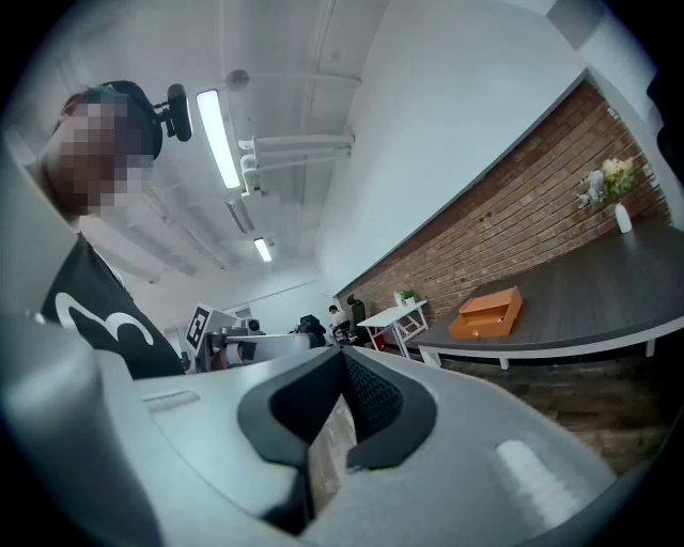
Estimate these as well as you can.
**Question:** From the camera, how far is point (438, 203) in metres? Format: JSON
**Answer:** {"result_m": 1.03}

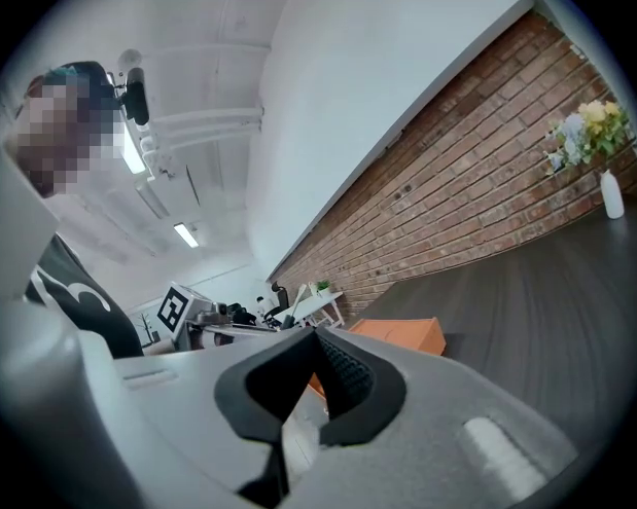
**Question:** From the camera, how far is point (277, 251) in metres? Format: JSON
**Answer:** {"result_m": 2.26}

